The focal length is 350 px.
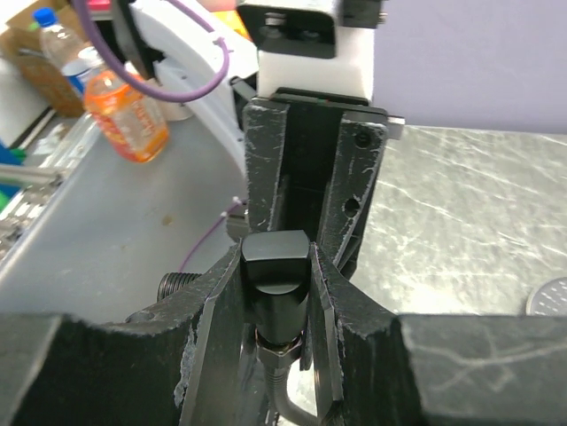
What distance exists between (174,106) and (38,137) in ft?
6.368

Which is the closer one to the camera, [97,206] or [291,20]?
[291,20]

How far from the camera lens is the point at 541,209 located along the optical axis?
1.662 ft

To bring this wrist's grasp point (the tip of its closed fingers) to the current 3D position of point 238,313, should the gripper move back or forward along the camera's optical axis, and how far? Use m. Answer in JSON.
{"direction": "back", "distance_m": 0.030}

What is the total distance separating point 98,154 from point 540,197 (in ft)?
2.592

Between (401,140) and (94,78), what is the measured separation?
1.742 feet

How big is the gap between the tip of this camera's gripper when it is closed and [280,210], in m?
0.036

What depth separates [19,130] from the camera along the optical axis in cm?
206.7

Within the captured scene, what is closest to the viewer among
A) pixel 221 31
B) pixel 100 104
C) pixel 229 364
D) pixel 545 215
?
pixel 229 364

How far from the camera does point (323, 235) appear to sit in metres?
0.171

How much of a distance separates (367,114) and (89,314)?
49.7 centimetres

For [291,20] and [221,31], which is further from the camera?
[221,31]

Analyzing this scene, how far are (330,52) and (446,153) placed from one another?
1.634 ft

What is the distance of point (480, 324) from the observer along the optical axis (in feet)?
0.107

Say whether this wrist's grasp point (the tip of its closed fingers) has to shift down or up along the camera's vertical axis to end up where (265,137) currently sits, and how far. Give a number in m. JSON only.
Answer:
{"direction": "up", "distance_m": 0.055}

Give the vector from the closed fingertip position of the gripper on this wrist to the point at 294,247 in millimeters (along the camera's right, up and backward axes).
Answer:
(7, 6, 26)

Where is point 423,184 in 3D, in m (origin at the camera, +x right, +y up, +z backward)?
(0.216, 0.043, -0.560)

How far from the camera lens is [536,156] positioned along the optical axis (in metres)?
0.566

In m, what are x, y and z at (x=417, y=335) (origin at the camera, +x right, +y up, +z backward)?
(0.012, -0.012, -0.032)

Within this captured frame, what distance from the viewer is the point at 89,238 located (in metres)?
0.576

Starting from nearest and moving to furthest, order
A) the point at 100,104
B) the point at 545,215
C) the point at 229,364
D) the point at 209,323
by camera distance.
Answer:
the point at 209,323 < the point at 229,364 < the point at 545,215 < the point at 100,104

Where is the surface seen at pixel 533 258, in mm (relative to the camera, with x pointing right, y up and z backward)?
(328, -64, -464)

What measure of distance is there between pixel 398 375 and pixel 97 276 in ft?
1.922

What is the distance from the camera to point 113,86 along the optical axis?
55.7cm

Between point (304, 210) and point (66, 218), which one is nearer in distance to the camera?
point (304, 210)

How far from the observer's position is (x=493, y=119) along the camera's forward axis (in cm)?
62.8

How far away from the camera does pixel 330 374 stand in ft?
0.207
